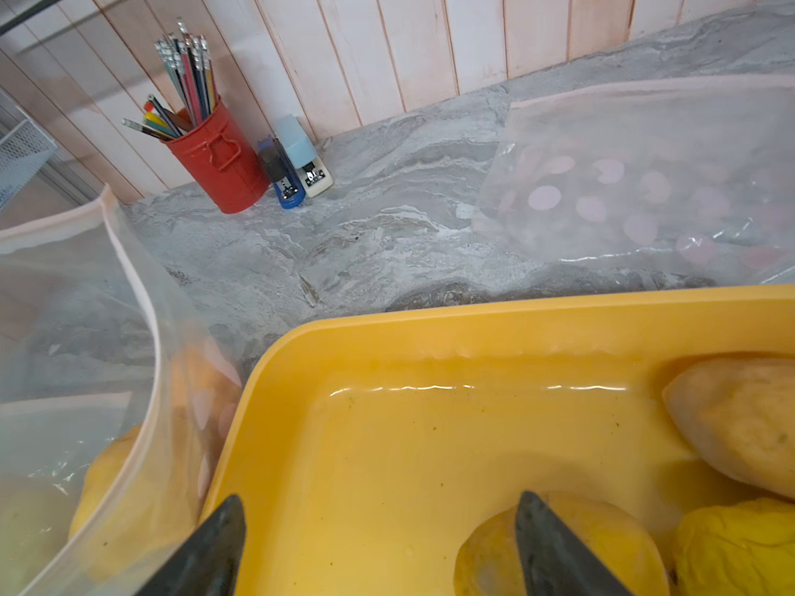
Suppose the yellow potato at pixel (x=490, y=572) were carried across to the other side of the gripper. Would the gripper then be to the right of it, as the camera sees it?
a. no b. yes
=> b. yes
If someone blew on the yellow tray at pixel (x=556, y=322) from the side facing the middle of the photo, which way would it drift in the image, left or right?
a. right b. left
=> a. right
